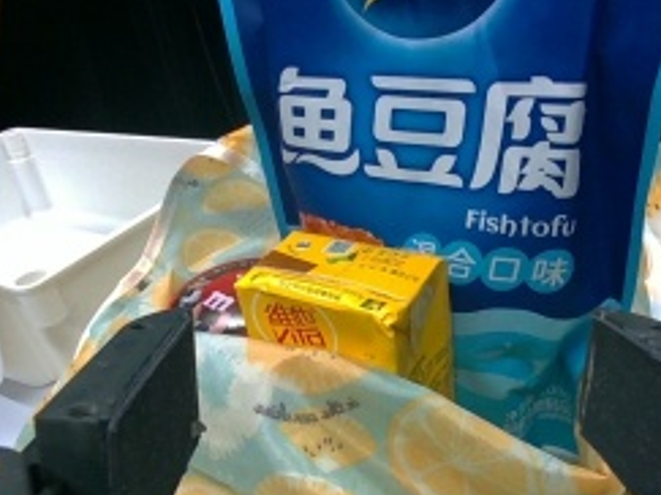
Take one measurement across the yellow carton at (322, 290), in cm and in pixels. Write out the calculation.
Real span ≈ 7.4 cm
Opposite edges: (250, 268), (450, 330)
Span in the image = √((450 − 250)² + (330 − 268)²) = 209 px
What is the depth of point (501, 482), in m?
0.167
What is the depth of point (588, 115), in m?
0.172
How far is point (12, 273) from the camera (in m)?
0.469
